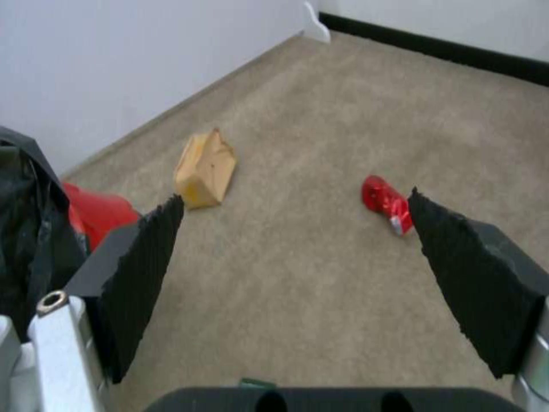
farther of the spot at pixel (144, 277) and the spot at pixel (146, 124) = spot at pixel (146, 124)
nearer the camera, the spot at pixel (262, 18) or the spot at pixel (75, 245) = spot at pixel (75, 245)
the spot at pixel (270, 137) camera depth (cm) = 84
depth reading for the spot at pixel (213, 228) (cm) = 64
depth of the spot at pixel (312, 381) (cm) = 44
